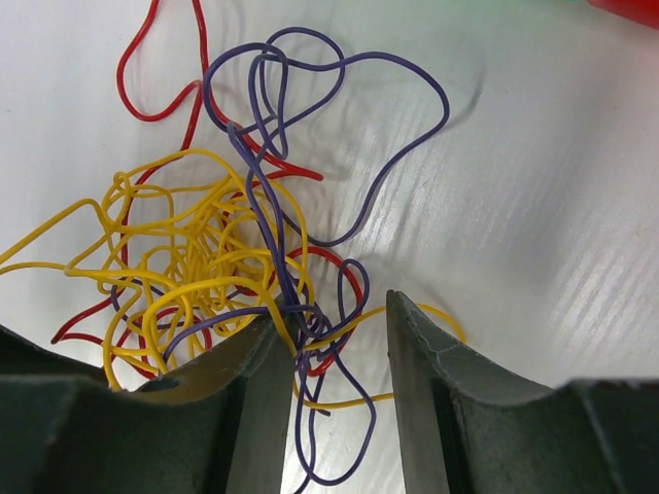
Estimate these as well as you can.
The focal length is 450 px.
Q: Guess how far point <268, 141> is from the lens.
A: 18.1 centimeters.
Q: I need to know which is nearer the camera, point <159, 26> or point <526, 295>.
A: Point <526, 295>.
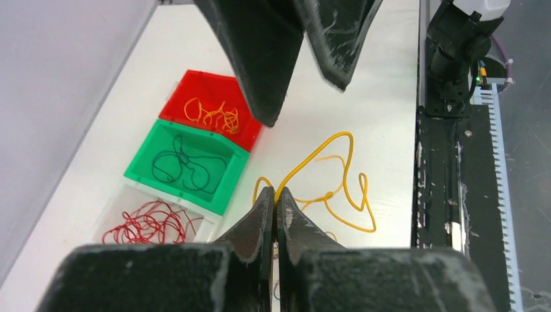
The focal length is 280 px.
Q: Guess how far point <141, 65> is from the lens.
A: 71.3 centimeters.
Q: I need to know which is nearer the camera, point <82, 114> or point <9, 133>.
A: Point <9, 133>.
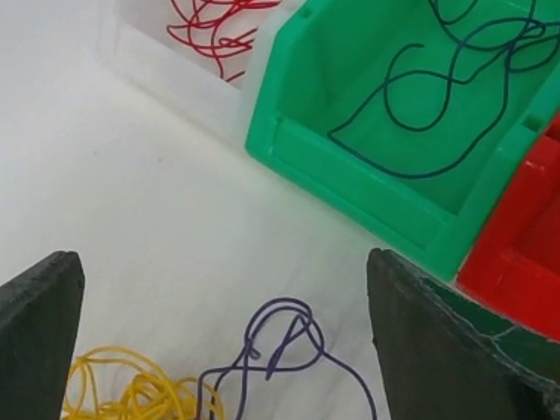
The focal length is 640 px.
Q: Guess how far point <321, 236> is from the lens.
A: 33.6 centimeters.
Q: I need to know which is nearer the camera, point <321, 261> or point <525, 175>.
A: Point <525, 175>.
